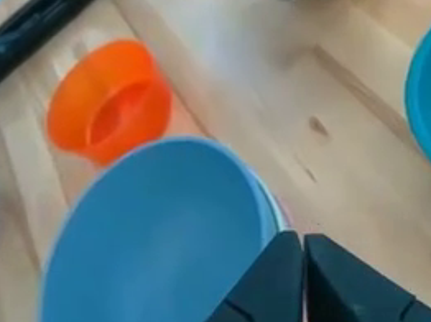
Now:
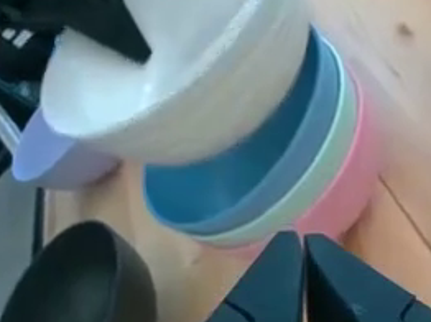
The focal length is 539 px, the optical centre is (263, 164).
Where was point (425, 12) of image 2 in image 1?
[337, 107]
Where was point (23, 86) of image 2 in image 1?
out of view
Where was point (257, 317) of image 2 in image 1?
on the gripper
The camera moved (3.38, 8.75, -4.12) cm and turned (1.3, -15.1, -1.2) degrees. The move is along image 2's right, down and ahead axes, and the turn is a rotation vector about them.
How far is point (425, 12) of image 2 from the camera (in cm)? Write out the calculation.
Match in image 1: (337, 107)
Lens distortion: small
With the camera's turn undone = (337, 107) rotated by (-1.3, 15.1, 1.2) degrees = (492, 119)
Shift in y = 119 − 12 = 107 px
Pixels from centre = 119 − 164 = -45 px
Depth = (focal length × move down − pixels from centre × move ahead) / shift = (539 × 8.75 − (-45) × (-4.12)) / 107 = (4716.25 − 185.4) / 107 = 4530.85 / 107 = 42.3 cm
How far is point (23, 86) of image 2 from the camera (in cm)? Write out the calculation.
Match in image 1: out of view, so can't triangulate
Estimated depth ≈ 78.1 cm
